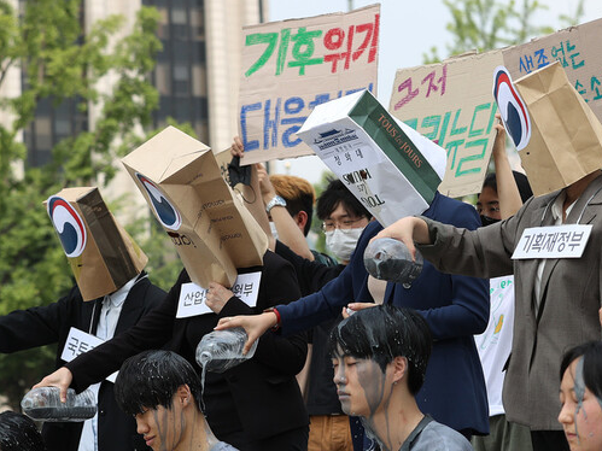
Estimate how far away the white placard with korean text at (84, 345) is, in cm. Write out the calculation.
Edge pixels: (63, 348), (117, 372)
Physical span ≈ 24.6 cm
Span in the image = sqrt((117 - 63)^2 + (372 - 348)^2) = 59 px
Focal length ≈ 1500 px
Depth = focal length * physical span / span in the image = 1500 * 24.6 / 59 = 625.4 cm
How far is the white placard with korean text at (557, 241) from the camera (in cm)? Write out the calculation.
Edge pixels: (518, 242), (588, 240)
Physical span ≈ 23.0 cm
Span in the image = sqrt((588 - 518)^2 + (242 - 240)^2) = 70 px
Depth = focal length * physical span / span in the image = 1500 * 23.0 / 70 = 492.9 cm
